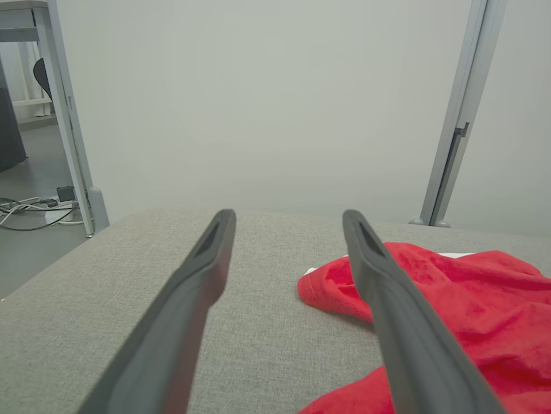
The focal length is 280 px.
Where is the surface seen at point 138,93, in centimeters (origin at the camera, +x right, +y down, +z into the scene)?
(-37.1, -30.8, 77.4)

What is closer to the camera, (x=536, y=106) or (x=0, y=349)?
(x=0, y=349)

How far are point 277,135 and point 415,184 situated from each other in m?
0.389

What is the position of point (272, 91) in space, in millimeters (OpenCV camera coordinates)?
(-6, -289, 695)

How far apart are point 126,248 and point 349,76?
0.577 meters

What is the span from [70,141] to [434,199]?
3.731 feet

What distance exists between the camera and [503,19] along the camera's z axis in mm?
528

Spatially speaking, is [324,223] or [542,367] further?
[324,223]

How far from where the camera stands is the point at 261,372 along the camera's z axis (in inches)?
8.92

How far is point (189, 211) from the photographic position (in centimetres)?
52.6

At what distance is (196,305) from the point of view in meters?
0.069

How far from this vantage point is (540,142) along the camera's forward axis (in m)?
0.609

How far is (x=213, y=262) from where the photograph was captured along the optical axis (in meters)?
0.077

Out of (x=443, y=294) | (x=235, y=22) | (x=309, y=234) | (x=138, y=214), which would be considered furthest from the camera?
(x=235, y=22)

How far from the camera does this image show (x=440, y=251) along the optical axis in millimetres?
375

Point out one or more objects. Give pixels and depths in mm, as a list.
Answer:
- red shorts (476, 299): 236 mm

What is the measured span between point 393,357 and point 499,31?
0.772 metres

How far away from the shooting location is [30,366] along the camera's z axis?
0.771 ft
